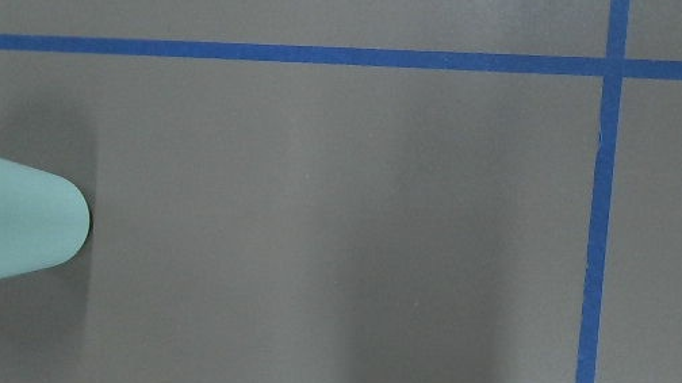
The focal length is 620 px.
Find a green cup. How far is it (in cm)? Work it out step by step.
Location: (42, 207)
Edge pixels: (44, 172), (44, 267)
Size in pixels = 267 - 172 = 95 px
Real size ~ 5.5 cm
Depth = focal length * real size / size in pixels = 620 * 5.5 / 95 = 35.9 cm
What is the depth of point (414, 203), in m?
0.360
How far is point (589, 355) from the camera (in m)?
0.343
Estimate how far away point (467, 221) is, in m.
0.355
